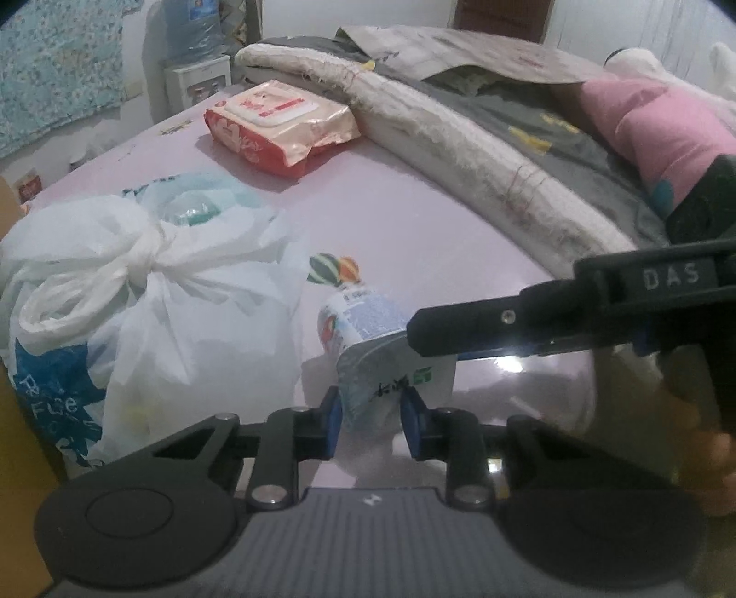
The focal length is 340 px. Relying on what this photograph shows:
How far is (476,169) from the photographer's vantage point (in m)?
0.281

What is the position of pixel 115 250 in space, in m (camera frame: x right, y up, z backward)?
(-0.118, 0.031, -0.126)

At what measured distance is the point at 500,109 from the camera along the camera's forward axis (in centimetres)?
40.6

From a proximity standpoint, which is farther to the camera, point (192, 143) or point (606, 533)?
point (192, 143)

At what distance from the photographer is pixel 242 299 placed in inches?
6.17

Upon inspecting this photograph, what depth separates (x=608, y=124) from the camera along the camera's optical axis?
1.310 ft

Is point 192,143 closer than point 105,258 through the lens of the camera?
No

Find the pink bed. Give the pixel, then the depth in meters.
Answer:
(414,221), 0.293 meters

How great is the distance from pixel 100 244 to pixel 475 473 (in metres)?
0.173

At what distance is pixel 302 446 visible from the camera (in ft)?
0.312

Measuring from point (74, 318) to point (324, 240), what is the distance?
7.78 inches

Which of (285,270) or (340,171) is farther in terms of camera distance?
(340,171)

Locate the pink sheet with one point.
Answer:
(509, 364)

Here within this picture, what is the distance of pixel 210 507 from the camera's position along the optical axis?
5.3cm

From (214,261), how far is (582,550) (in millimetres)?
171

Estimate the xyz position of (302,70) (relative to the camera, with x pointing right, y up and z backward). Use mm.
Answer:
(-88, 317, -356)

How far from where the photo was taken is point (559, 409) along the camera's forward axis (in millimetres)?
200

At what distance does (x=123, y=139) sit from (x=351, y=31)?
1402 millimetres

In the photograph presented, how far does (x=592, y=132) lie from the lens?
17.27 inches
